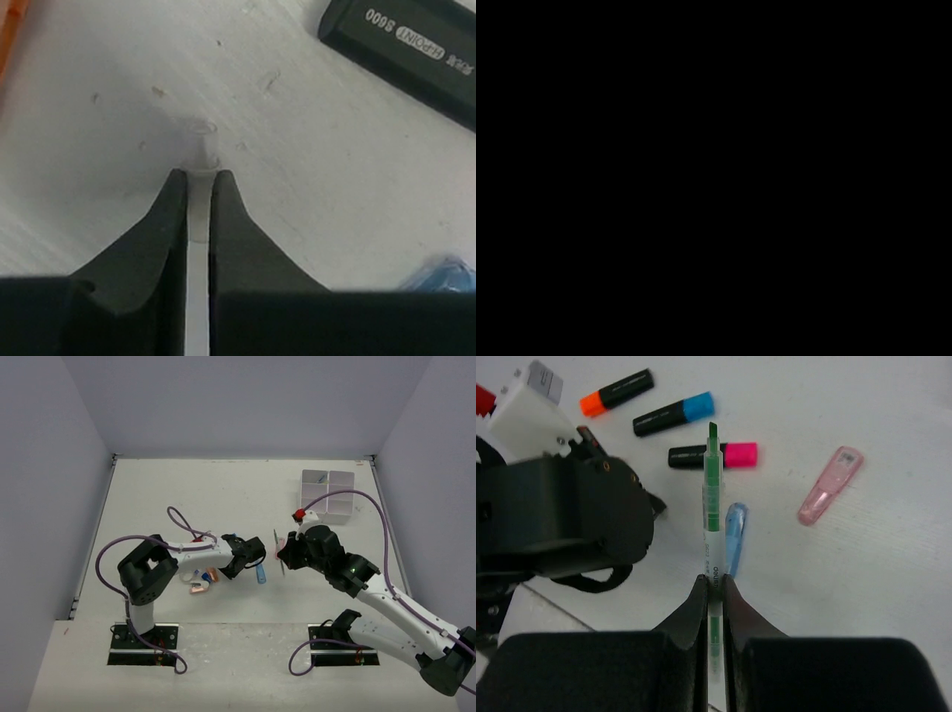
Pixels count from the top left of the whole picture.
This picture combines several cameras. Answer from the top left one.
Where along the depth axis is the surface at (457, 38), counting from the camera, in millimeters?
133 mm from the camera.

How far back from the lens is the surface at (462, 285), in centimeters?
It's 18.0 cm away.

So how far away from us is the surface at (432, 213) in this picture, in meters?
Somewhere near 0.174 m.

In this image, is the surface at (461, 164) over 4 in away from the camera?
yes

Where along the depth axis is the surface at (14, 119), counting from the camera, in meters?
I'd say 0.136 m.

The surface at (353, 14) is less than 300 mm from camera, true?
yes

